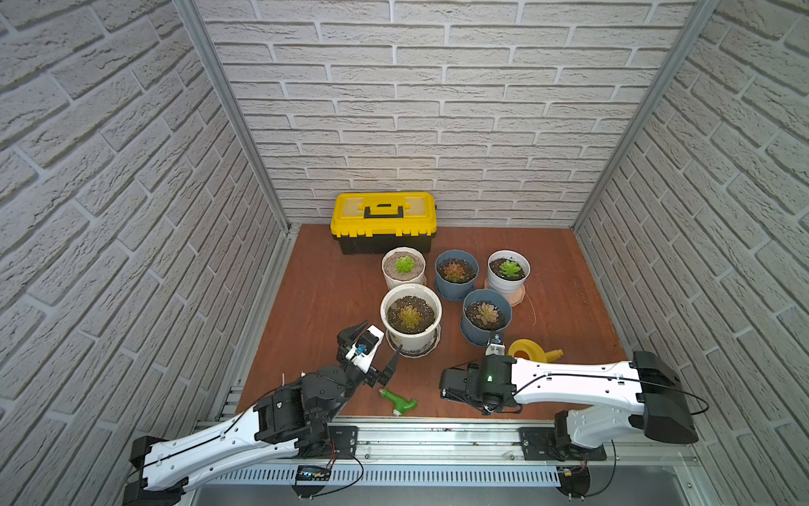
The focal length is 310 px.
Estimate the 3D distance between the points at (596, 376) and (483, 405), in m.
0.18
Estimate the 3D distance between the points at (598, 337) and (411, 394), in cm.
59.8
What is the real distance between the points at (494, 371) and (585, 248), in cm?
91.2
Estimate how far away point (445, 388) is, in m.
0.58
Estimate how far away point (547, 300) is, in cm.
102.6
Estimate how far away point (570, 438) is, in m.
0.63
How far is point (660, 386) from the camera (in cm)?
41.9
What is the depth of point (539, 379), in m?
0.49
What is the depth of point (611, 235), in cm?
105.3
